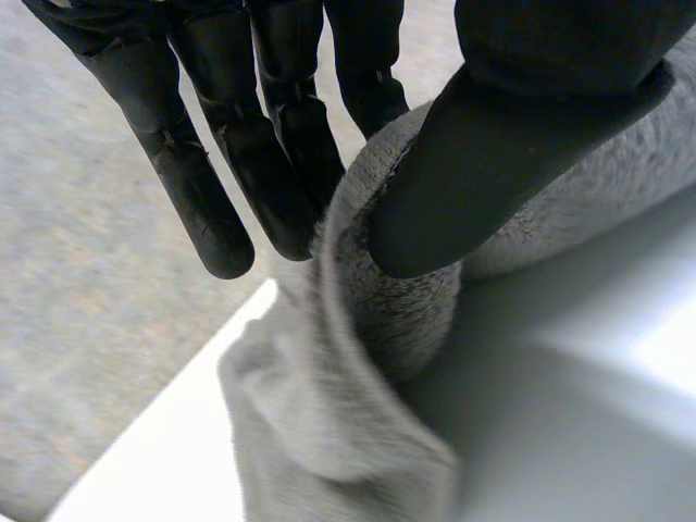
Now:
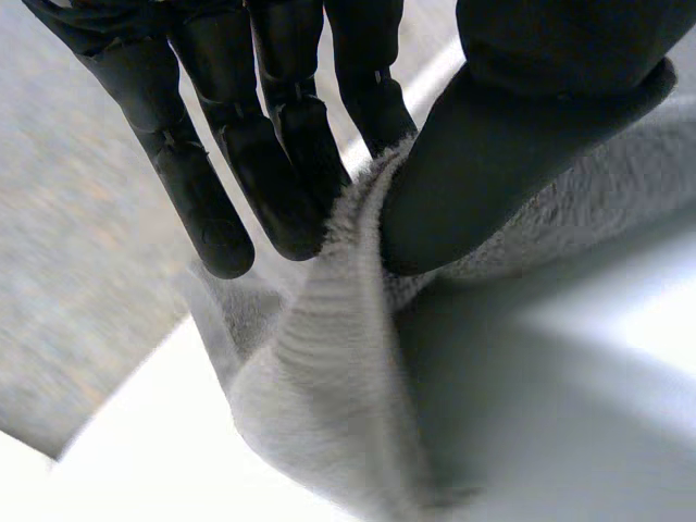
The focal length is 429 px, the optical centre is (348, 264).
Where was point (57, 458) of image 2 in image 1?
out of view
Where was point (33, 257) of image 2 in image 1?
[16, 327]
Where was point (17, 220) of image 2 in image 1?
[1, 291]
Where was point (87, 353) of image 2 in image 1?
[71, 420]
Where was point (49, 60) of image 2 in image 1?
[33, 134]
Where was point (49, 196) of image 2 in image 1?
[33, 266]
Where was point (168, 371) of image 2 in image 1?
[144, 450]
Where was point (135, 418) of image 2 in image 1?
[107, 504]
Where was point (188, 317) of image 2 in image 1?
[173, 380]
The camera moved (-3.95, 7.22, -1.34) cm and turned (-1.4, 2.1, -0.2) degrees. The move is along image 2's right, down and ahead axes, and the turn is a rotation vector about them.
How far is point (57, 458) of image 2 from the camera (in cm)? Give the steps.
Match in image 1: out of view, so can't triangulate
Depth by eye ≈ 54.4 cm
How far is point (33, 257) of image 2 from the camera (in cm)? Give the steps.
Match in image 1: (16, 327)
Lens distortion: small
With the camera's turn undone = (16, 327) rotated by (1.4, -2.1, 0.2) degrees = (-9, 317)
Shift in y = 317 − 257 = 60 px
Pixels from centre = 317 − 264 = 53 px
Depth = (focal length × move down − pixels from centre × move ahead) ÷ shift = (429 × 7.22 − 53 × (-1.34)) ÷ 60 = (3097.38 − (-71.02)) ÷ 60 = 3168.4 ÷ 60 = 52.8 cm
